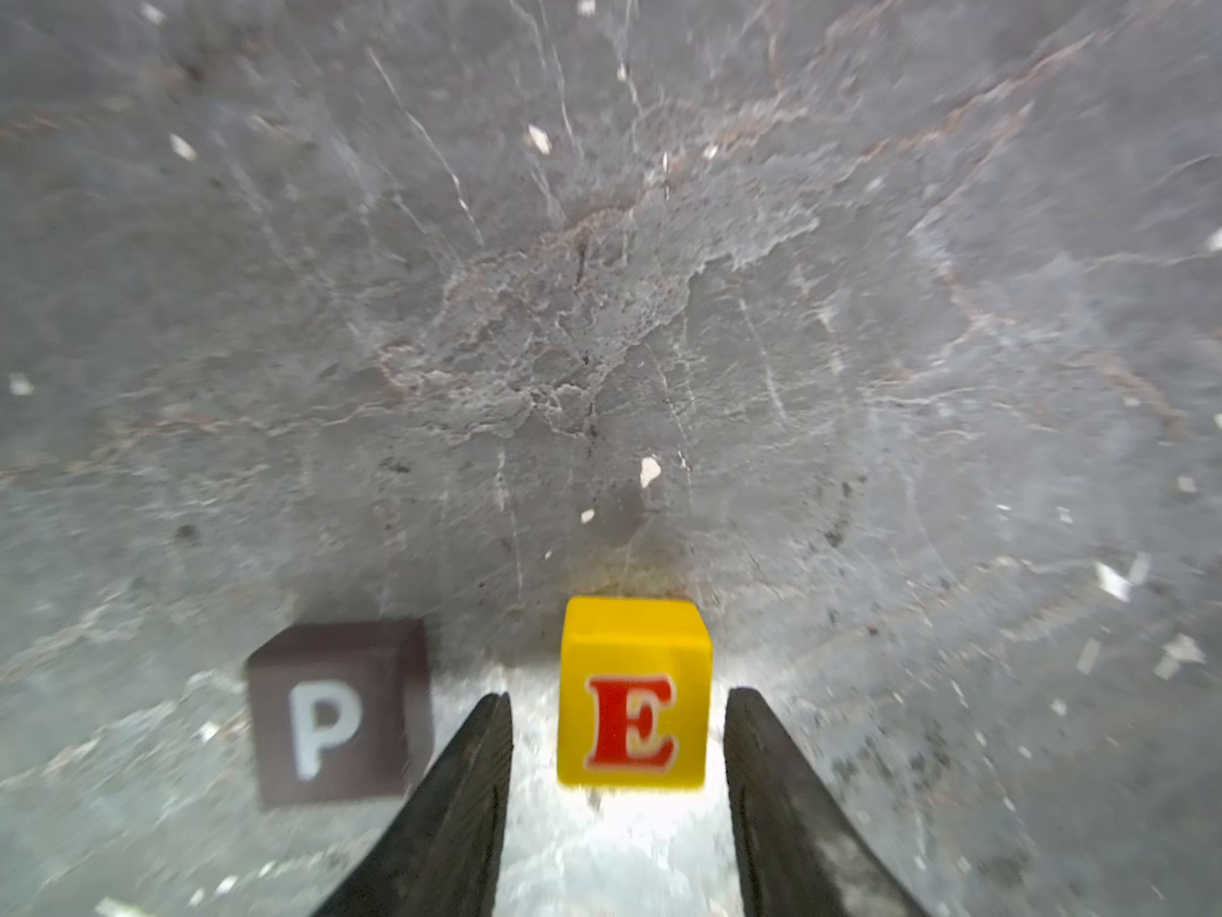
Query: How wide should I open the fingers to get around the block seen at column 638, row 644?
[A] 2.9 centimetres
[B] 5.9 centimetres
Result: [A]
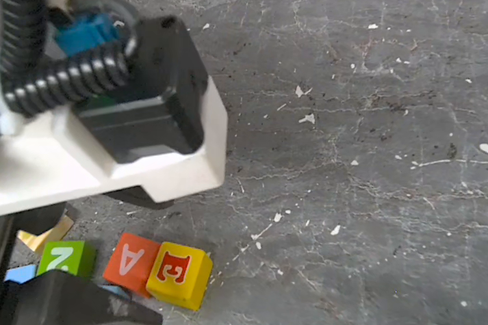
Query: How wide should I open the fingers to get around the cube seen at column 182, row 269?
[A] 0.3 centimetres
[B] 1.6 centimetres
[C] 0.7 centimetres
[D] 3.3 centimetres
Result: [D]
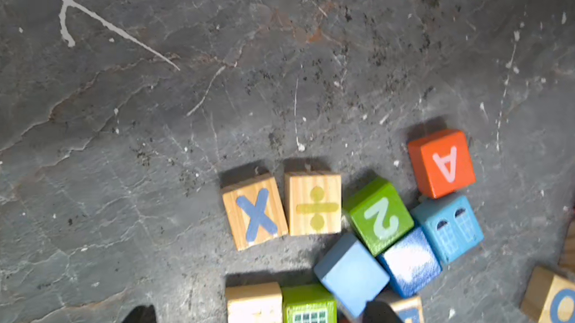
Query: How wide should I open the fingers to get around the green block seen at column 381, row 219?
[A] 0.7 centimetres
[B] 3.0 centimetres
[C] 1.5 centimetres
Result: [B]
